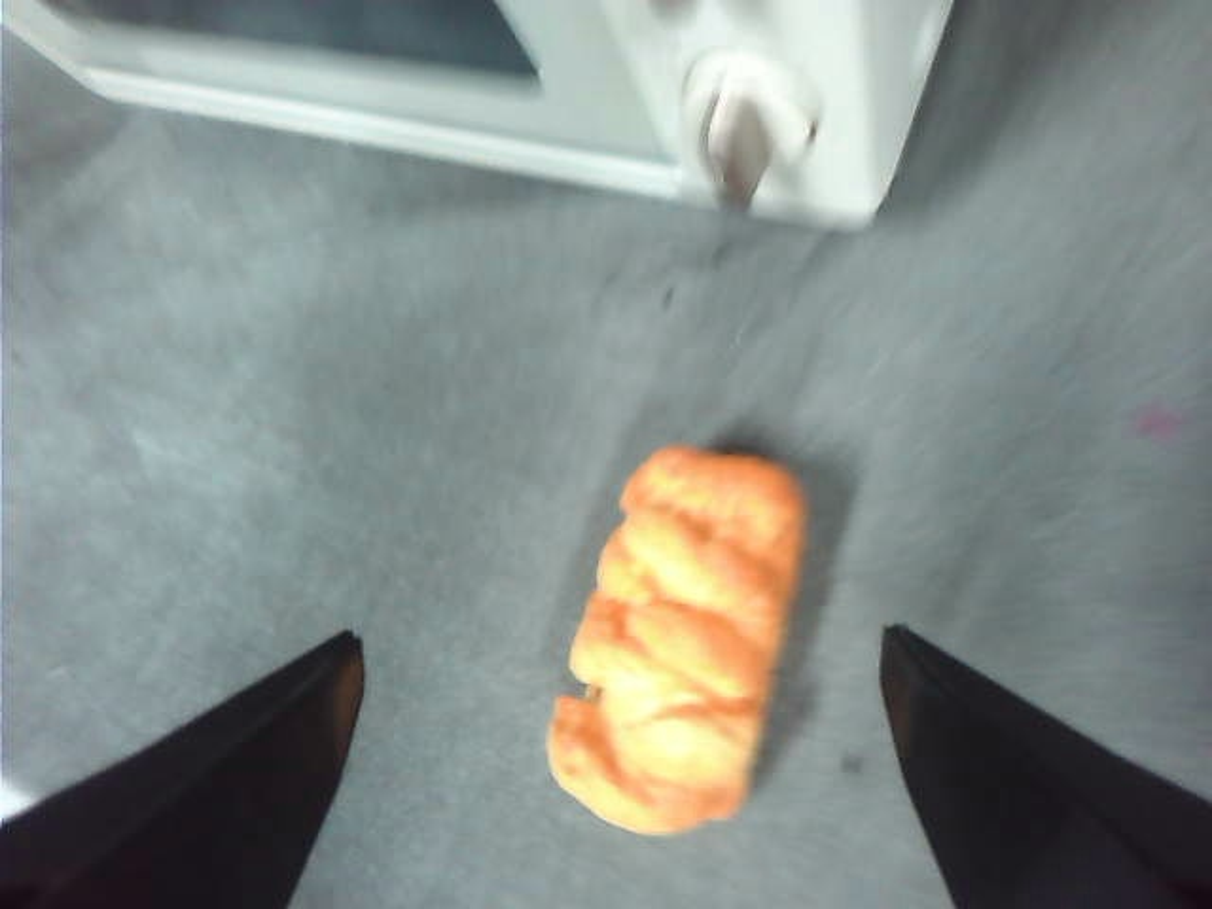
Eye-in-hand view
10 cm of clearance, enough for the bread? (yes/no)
yes

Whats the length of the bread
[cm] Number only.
10.7

